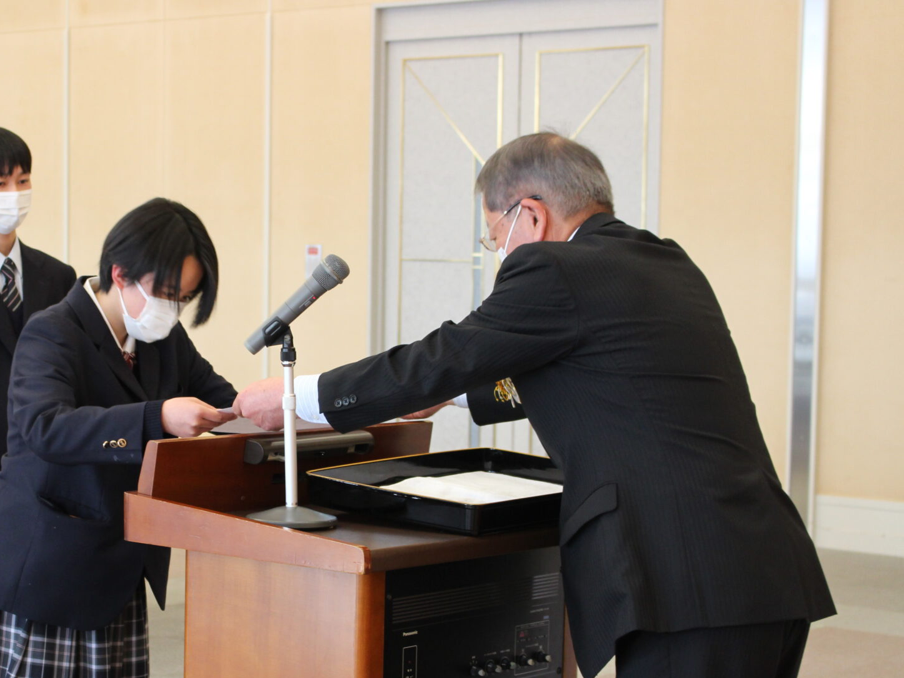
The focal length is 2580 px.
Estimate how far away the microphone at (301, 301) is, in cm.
460.8
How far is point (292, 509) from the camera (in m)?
4.618
